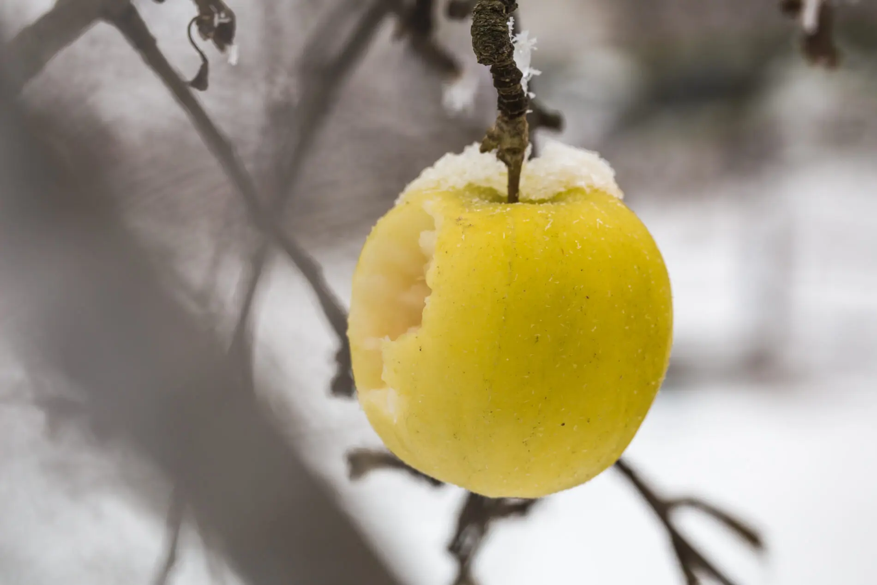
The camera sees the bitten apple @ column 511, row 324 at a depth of 14.7 centimetres.
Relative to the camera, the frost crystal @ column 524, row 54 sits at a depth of 15.6 centimetres.
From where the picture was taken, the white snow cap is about 17.3 centimetres away.
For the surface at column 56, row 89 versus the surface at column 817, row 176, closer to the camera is the surface at column 56, row 89.
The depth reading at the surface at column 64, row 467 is 24.5 centimetres.
